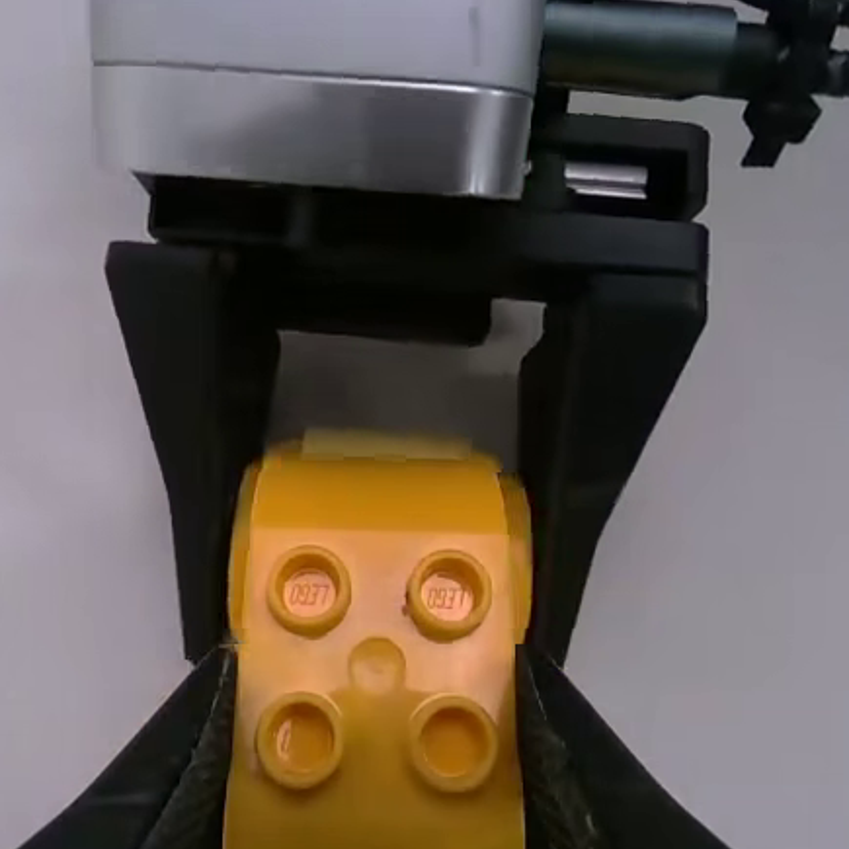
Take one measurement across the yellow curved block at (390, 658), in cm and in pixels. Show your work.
Real span ≈ 3.1 cm
Edge pixels: (239, 655), (512, 661)
Apparent span = √((512 − 239)² + (661 − 655)²) = 273 px
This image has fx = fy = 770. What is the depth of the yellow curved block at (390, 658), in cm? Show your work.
Depth = focal length × real span ÷ apparent span = 770 × 3.1 ÷ 273 = 8.7 cm
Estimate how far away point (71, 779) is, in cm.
14.4
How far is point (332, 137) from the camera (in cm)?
8.7
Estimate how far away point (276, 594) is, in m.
0.09
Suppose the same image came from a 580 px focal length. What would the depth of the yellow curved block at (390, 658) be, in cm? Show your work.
Depth = focal length × real span ÷ apparent span = 580 × 3.1 ÷ 273 = 6.6 cm
